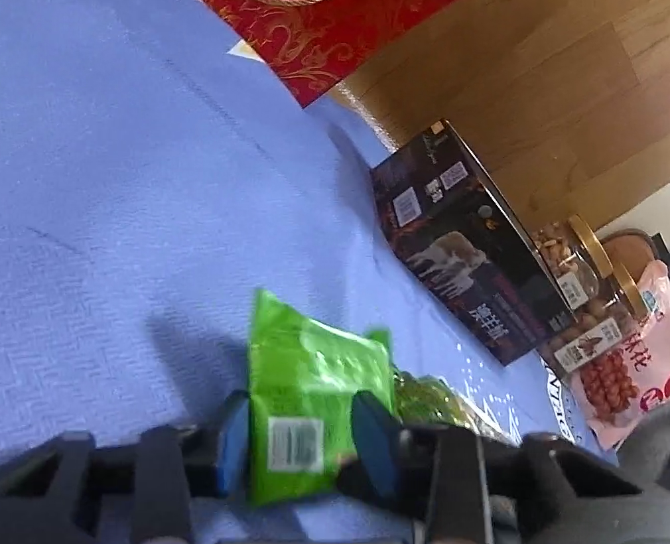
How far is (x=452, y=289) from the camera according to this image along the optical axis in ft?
1.271

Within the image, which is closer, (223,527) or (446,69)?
(223,527)

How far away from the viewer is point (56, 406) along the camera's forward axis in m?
0.107

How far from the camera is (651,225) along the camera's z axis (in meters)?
0.618

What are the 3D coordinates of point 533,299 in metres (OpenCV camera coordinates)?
(0.171, 0.023, 0.401)

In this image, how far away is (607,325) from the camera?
1.931ft

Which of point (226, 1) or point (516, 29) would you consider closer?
point (226, 1)

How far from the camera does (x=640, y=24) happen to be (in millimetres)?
422

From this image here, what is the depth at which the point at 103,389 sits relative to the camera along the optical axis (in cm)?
12.2

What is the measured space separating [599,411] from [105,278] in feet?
2.426

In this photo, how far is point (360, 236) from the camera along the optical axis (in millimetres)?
314

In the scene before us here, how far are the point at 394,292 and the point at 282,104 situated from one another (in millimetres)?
148

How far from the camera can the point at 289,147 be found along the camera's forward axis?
11.77 inches

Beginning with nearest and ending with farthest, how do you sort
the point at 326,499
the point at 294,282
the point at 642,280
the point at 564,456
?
the point at 564,456, the point at 326,499, the point at 294,282, the point at 642,280

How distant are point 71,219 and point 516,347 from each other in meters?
0.402

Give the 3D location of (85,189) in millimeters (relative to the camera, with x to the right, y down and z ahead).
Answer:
(-84, -29, 152)

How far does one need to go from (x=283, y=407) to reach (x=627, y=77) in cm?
55.2

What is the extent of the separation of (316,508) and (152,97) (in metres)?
0.187

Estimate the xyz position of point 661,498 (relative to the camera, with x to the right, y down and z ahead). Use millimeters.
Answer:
(56, 38, 64)

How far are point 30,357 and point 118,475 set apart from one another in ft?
0.155

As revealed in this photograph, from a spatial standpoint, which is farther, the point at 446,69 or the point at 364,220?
the point at 446,69

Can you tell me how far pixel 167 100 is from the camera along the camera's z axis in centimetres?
21.5

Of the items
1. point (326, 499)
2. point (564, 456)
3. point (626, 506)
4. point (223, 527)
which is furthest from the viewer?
point (326, 499)
